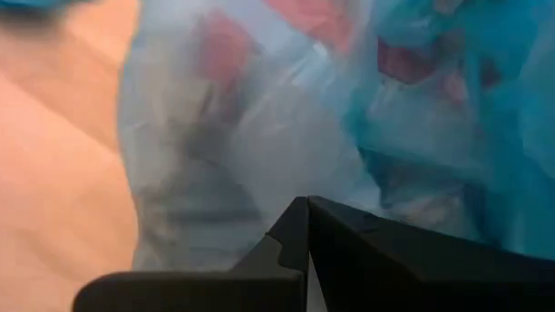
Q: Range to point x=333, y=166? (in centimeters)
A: Close to 16.3 centimeters.
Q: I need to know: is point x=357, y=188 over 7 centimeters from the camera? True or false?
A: True
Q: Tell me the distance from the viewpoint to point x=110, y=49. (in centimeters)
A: About 17.3 centimeters.
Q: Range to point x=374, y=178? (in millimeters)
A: 165 millimeters from the camera.
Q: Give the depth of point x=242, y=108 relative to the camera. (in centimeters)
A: Point x=242, y=108 sits about 17.0 centimeters away.
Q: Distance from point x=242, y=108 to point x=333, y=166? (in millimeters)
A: It comes to 61 millimeters.
